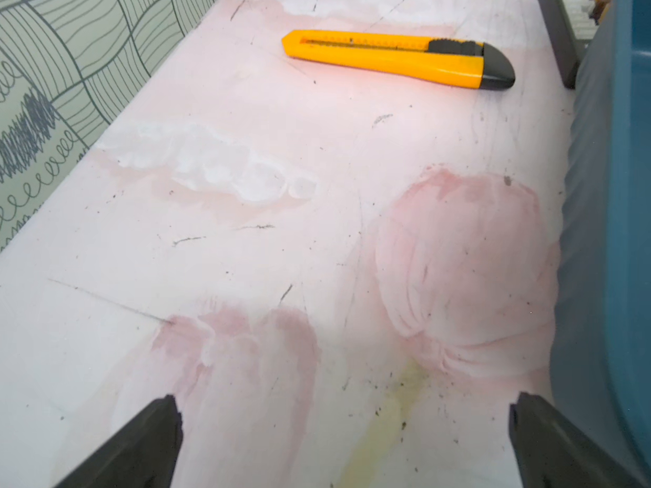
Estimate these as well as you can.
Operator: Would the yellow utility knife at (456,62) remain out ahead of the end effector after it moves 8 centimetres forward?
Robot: yes
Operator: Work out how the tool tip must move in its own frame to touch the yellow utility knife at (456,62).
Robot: 6.9 centimetres to the right, then 6.9 centimetres up, then 18.1 centimetres forward
